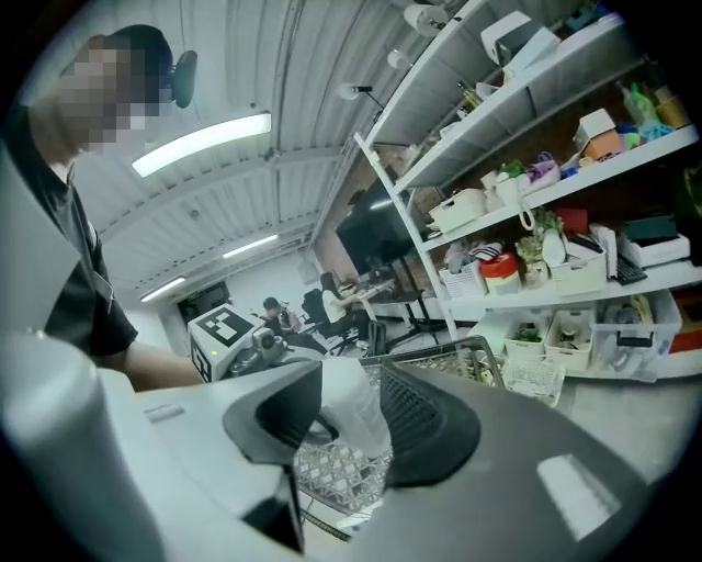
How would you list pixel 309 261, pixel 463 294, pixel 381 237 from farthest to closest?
pixel 309 261 → pixel 381 237 → pixel 463 294

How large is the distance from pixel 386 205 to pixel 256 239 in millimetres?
2943

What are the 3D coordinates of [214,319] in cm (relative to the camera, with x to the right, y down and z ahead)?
(-16.0, 4.5, 15.9)

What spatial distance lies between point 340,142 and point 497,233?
2271mm

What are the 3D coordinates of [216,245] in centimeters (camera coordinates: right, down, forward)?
(-281.6, -75.2, 287.0)

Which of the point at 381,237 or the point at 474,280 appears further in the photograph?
the point at 381,237

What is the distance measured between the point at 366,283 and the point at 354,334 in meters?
0.827

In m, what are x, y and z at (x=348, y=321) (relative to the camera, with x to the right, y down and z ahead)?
(-0.039, 0.533, 2.175)

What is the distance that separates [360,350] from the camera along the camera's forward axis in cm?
224.8

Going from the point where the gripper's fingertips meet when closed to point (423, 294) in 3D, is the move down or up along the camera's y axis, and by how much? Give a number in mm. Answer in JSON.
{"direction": "down", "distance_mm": 119}

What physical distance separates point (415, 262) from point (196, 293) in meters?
5.320

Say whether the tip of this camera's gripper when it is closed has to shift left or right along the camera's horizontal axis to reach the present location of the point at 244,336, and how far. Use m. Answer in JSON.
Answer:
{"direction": "left", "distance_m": 0.115}

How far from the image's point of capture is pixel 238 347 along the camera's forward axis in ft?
0.494

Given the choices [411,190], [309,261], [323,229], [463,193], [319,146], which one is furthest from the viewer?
[309,261]

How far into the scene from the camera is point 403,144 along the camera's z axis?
1.091 m

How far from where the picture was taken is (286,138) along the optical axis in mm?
1536

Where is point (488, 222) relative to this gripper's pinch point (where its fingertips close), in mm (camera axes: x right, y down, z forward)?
(629, -320, 493)

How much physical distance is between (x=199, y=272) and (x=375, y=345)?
438.9cm

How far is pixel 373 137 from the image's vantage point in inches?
35.55

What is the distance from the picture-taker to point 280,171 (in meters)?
2.041

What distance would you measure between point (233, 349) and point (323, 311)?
8.031 ft

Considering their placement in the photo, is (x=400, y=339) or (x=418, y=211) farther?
(x=400, y=339)

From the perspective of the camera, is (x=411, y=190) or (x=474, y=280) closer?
(x=474, y=280)

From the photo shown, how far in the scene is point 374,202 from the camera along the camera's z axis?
139.5cm

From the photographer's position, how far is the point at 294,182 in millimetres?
2440

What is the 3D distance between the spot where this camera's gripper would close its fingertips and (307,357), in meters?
0.115

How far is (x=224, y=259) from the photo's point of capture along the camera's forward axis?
11.671 ft
